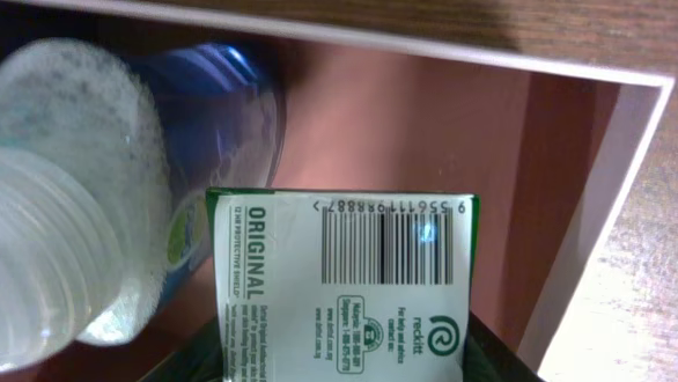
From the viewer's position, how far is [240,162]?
0.13 meters

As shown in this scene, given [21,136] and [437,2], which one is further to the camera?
[437,2]

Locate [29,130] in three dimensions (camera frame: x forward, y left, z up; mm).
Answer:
(73, 62, 12)

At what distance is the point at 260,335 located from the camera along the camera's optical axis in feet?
0.24

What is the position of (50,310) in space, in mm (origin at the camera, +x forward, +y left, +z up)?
(70, 55, -23)

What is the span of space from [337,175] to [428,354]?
118 millimetres

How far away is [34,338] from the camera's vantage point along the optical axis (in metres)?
0.07

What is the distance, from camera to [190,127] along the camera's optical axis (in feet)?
0.32

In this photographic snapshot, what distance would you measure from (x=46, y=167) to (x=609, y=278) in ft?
0.71

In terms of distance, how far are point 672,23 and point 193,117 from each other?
172 mm

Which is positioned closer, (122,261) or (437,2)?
(122,261)

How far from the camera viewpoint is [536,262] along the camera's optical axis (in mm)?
178

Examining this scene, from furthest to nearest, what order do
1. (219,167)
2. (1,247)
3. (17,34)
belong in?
(17,34) > (219,167) > (1,247)

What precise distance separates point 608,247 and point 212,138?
0.17 meters

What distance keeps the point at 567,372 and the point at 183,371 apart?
8.22 inches

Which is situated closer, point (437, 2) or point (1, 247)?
point (1, 247)

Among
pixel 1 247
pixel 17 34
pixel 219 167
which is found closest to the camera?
pixel 1 247

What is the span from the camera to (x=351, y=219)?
0.07 meters

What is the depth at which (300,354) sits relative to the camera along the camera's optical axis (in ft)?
0.24

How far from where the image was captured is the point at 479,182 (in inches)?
6.65

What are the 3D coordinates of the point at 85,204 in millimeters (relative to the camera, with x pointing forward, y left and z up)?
(73, 51, -3)

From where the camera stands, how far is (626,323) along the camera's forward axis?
0.18 metres

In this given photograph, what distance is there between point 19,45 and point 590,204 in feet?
0.78
